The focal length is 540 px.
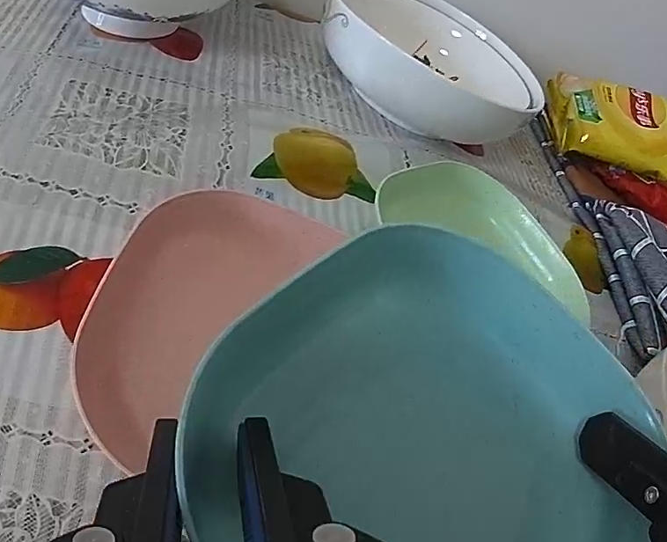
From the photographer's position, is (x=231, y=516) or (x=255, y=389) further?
(x=255, y=389)

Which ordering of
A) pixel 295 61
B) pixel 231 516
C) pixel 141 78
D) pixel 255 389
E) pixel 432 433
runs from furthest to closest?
pixel 295 61 > pixel 141 78 > pixel 432 433 > pixel 255 389 > pixel 231 516

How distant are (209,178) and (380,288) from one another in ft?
0.482

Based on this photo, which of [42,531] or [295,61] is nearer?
[42,531]

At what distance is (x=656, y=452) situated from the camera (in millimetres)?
141

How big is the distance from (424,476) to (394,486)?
0.011 meters

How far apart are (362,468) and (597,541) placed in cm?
8.5

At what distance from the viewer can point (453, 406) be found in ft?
0.542

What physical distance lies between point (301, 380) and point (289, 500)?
58mm

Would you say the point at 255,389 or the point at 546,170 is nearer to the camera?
the point at 255,389

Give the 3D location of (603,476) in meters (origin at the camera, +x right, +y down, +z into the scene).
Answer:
(0.093, 0.064, 0.156)

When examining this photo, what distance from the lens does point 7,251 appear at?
0.205 m

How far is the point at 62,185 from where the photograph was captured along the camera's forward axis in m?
0.238

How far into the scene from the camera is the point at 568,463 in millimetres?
165

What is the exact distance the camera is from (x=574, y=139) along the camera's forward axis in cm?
48.1

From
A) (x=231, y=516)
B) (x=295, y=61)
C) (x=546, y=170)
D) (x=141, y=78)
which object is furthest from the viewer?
(x=546, y=170)

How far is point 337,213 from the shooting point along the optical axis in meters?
0.312

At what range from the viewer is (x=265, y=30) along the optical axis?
425 millimetres

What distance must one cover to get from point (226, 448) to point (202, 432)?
0.036ft

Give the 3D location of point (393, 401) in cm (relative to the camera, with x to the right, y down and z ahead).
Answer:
(1.9, 3.8, 15.8)

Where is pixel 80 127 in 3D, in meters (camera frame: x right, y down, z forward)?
(-0.135, -0.081, 0.267)

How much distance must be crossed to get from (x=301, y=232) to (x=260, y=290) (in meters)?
0.034

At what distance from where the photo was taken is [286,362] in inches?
5.71
